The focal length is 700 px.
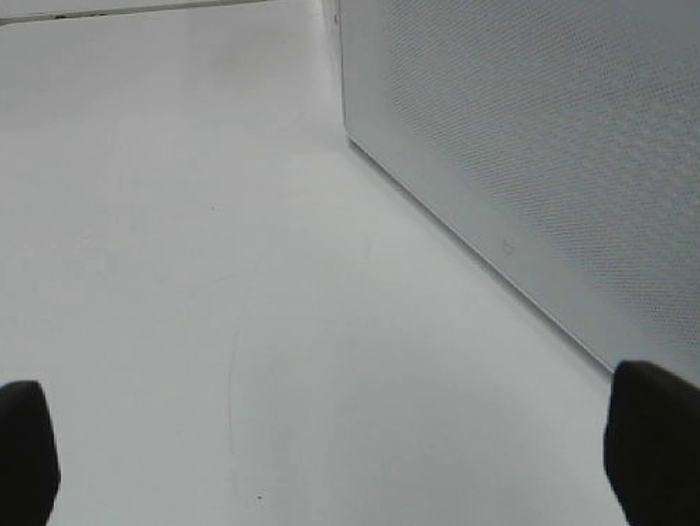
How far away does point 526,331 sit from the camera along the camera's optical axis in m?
0.437

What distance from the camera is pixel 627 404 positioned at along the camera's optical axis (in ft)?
0.380

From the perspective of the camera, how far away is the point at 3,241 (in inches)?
19.86

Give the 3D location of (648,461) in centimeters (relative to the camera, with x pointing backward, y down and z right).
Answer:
(-11.0, 3.1, 4.6)

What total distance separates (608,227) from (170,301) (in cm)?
27.5

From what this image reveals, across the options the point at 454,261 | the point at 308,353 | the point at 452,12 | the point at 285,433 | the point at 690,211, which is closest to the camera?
the point at 690,211

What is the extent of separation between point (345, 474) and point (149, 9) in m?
0.522

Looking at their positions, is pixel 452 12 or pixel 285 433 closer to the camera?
pixel 452 12

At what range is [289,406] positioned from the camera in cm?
41.1

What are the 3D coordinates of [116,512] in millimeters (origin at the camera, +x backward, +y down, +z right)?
(-375, 134, -125)

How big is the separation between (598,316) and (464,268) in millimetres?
103

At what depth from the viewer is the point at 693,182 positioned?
29.5 centimetres

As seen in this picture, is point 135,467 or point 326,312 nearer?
point 135,467

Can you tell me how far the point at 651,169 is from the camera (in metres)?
0.310

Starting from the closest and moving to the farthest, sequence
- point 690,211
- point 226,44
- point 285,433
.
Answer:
1. point 690,211
2. point 285,433
3. point 226,44

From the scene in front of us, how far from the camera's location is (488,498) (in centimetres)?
37.3

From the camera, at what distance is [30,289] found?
0.475 meters

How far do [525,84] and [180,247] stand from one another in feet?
0.864

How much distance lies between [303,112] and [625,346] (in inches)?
12.72

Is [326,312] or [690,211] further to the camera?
[326,312]

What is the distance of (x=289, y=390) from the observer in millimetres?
417

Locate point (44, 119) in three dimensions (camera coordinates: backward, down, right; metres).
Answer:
(-0.593, -0.122, -0.260)

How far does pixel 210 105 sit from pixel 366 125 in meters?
0.161
